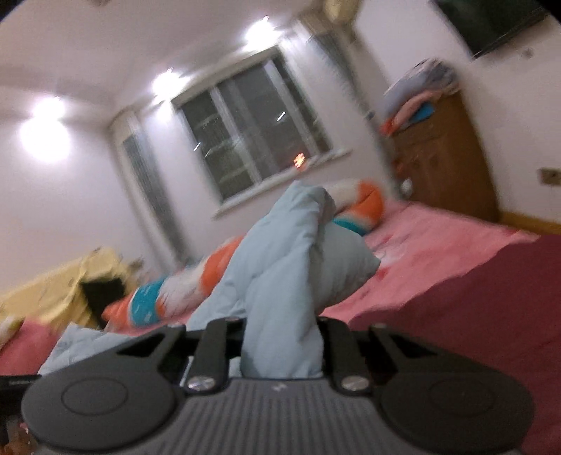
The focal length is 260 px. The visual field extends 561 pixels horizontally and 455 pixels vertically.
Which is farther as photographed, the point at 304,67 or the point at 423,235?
the point at 304,67

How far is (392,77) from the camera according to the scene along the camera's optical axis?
172.2 cm

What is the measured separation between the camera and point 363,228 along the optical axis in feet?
2.771

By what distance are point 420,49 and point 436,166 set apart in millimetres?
817

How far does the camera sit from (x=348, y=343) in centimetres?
7.7

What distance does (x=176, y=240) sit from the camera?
247.4cm

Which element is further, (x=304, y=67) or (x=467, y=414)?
(x=304, y=67)

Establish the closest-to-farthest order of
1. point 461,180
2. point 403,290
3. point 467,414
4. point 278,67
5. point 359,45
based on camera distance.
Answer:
point 467,414, point 403,290, point 461,180, point 359,45, point 278,67

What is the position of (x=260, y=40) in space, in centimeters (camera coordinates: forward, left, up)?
(197.0, 19.3, 202.3)

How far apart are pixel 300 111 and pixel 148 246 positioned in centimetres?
200.2

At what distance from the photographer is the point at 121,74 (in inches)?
63.45

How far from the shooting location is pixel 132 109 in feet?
7.058

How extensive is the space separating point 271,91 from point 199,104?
29.54 inches

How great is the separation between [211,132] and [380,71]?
1.748m

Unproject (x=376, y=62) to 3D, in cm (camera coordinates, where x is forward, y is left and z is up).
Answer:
(180.6, -87.0, 165.6)

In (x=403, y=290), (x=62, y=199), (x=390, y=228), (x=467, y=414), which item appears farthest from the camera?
(x=62, y=199)

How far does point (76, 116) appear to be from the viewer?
1.615 metres

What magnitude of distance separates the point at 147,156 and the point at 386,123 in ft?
7.260

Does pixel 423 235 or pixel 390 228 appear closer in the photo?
pixel 423 235

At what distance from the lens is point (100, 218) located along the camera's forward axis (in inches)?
73.06

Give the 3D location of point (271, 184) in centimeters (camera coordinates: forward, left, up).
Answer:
(234.7, 7.8, 55.9)

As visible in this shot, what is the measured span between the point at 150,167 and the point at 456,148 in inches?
100.51

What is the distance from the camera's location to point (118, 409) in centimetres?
4.0
